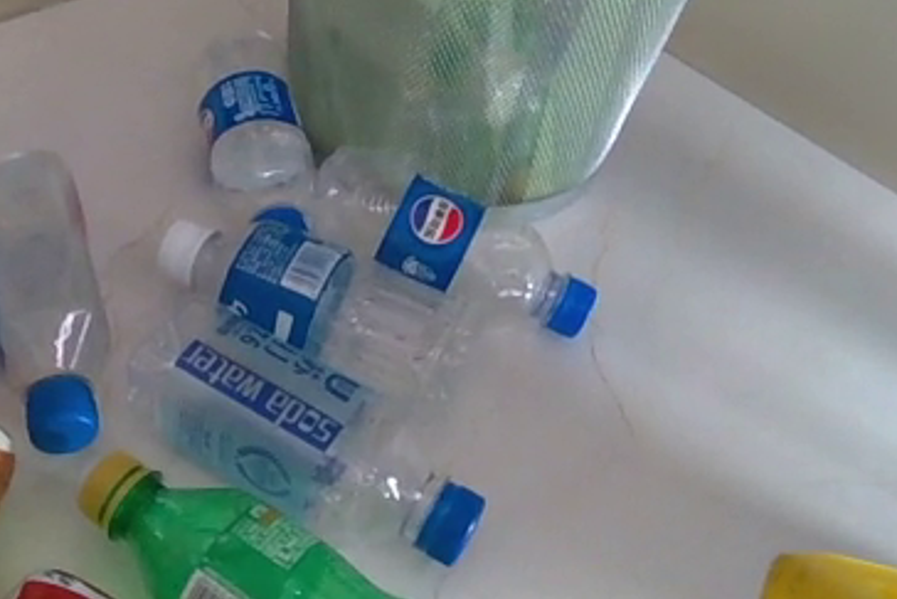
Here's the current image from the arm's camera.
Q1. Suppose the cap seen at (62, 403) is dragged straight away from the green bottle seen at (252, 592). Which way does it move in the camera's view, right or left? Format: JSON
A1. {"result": "left"}

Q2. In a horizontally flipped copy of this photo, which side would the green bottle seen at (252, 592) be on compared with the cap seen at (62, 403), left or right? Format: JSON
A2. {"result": "left"}

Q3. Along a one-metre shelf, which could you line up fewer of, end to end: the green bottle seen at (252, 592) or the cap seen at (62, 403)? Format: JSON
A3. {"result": "the green bottle"}

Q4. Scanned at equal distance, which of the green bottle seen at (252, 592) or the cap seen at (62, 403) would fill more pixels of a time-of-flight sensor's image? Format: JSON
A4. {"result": "the green bottle"}

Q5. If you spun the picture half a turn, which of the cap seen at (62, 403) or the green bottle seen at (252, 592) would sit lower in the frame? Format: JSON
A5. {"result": "the cap"}

